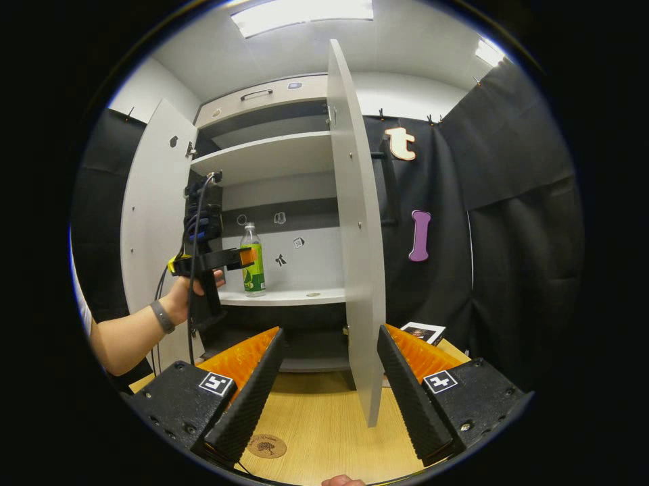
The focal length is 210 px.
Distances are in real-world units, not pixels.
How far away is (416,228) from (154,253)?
1011 millimetres

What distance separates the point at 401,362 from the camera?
87mm

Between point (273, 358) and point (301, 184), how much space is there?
693mm

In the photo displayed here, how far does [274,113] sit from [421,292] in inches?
41.15

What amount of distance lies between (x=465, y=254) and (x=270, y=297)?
0.982 metres

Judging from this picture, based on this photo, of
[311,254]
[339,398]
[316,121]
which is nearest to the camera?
[339,398]

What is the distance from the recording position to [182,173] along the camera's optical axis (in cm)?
44.2

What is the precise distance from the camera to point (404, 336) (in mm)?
118

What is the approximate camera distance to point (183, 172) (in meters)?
0.444

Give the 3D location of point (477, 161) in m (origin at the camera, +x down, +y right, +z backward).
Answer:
(-0.514, 0.794, -0.725)

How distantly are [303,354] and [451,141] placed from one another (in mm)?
1390

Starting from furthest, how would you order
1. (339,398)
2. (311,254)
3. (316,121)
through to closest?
(311,254), (316,121), (339,398)

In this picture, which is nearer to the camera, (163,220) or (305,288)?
(163,220)

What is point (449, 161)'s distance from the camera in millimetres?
904

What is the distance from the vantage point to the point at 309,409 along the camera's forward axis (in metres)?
0.315

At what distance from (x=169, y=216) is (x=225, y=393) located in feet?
1.758

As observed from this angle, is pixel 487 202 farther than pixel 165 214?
Yes

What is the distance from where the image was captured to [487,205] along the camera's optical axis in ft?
2.424

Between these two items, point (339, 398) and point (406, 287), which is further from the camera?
point (406, 287)

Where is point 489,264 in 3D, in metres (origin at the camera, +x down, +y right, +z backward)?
(0.097, 0.840, -0.761)

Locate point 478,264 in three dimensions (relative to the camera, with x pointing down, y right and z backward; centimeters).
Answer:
(10.7, 82.5, -84.8)

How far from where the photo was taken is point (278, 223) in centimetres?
71.8

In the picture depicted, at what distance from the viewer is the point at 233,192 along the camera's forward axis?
2.385 feet
